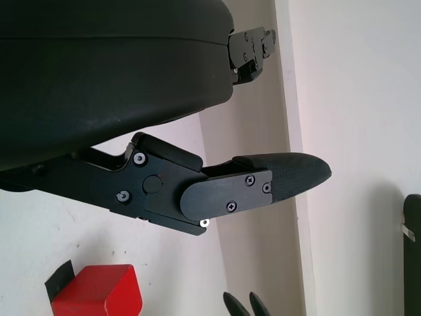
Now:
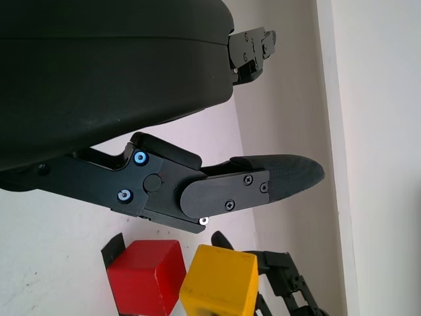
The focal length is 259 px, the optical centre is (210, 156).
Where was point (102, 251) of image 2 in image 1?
[46, 283]
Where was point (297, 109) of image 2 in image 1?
[258, 119]
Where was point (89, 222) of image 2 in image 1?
[31, 253]
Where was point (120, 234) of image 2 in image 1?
[69, 262]
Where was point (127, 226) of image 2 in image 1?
[77, 252]
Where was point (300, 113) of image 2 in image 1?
[261, 123]
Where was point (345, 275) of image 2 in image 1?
[304, 277]
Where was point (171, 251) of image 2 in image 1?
[124, 278]
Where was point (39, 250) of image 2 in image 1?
out of view
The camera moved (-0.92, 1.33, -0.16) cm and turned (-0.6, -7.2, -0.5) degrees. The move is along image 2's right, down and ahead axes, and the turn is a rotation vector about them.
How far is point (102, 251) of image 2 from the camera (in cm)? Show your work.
In image 1: (46, 283)
Lens distortion: small
Without the rotation = (46, 283) rotated by (0.6, 7.2, 0.5) degrees = (88, 270)
Shift in y = 270 - 251 = 19 px
Pixels from centre = 270 - 156 = 114 px
Depth = (focal length * move down - pixels from centre * move ahead) / shift = (259 * 1.33 - 114 * (-0.16)) / 19 = (344.47 - (-18.24)) / 19 = 362.71 / 19 = 19.1 cm
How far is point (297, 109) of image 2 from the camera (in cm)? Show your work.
In image 1: (258, 119)
Lens distortion: small
Without the rotation = (258, 119) rotated by (0.6, 7.2, 0.5) degrees = (293, 116)
Shift in y = 116 - 109 = 7 px, too small to triangulate
Depth: about 50.3 cm
